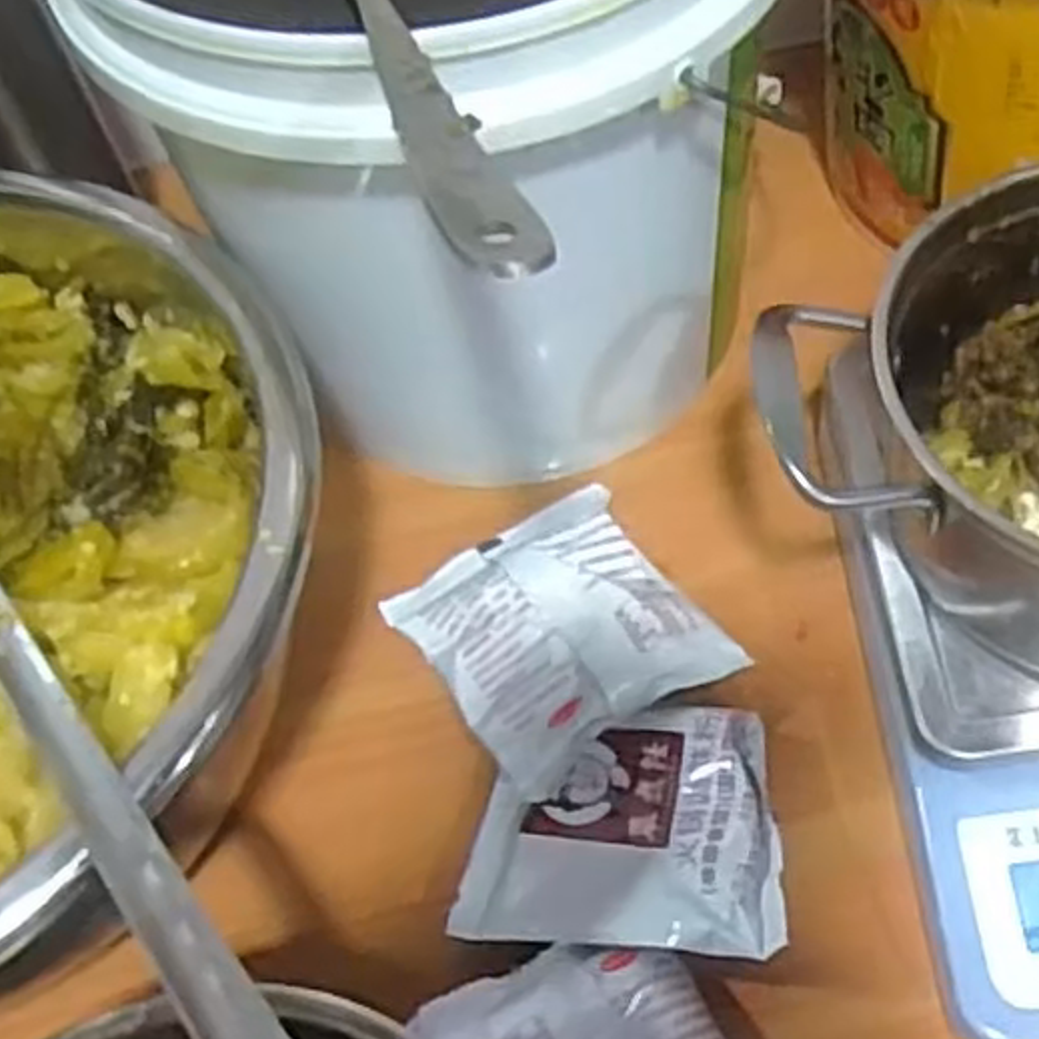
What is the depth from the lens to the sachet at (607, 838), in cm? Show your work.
Opposite edges: (448, 910), (787, 908)
Real size parallel to the image plane ≈ 9.7 cm
Size in the image = √((787 − 448)² + (910 − 908)²) = 339 px
Focal length ≈ 1300 px
Depth = focal length × real size / size in the image = 1300 × 9.7 / 339 = 37.2 cm
